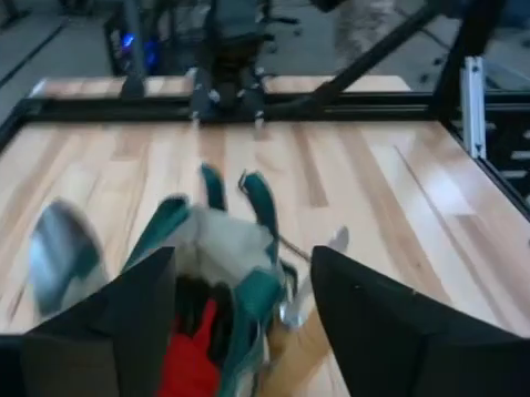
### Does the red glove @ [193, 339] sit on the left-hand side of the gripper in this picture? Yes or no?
Yes

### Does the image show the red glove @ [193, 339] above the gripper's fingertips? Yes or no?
No

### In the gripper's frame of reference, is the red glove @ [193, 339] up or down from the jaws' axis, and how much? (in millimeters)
down 125

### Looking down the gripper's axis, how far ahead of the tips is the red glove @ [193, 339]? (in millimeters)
112

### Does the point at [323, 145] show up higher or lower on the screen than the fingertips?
Higher

